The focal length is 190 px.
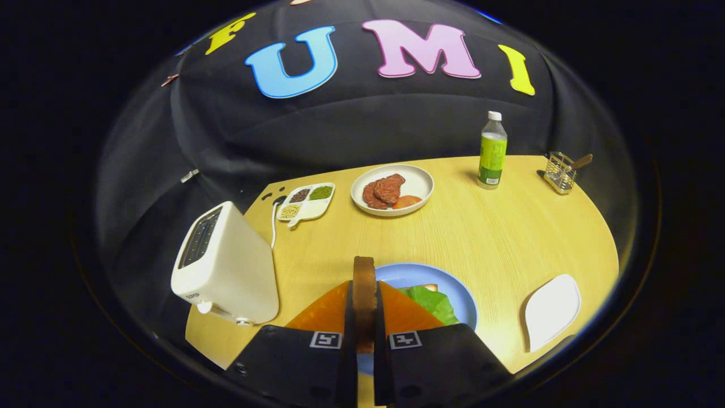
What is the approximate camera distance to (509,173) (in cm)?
42.9

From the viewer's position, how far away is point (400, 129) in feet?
1.785

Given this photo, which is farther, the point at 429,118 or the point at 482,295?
the point at 429,118

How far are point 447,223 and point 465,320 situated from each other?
0.225 m

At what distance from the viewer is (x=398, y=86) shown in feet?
1.427

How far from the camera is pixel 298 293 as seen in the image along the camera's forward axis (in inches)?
11.05

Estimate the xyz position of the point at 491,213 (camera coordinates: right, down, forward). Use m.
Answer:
(0.270, 0.006, 0.340)

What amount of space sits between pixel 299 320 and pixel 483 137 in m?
0.472

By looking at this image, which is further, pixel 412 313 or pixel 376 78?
pixel 376 78

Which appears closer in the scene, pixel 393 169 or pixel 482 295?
pixel 482 295

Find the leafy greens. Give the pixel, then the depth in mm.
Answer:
[433, 302], 197 mm

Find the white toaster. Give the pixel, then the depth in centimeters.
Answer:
(224, 267), 16.5 centimeters

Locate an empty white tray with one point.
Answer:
[552,311]

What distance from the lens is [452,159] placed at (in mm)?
560

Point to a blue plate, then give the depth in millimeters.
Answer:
(422,273), 259 millimeters

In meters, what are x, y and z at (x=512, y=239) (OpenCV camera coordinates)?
(0.278, 0.062, 0.274)

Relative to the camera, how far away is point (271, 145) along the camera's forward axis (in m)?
0.594

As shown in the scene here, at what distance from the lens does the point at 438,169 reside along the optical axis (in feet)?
1.733

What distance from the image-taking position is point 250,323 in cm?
19.1

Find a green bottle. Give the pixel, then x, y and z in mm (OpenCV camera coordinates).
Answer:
(492, 151), at (281, -154, 329)

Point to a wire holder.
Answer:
(561, 172)

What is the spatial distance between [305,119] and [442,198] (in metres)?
0.509

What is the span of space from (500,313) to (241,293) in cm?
36.6
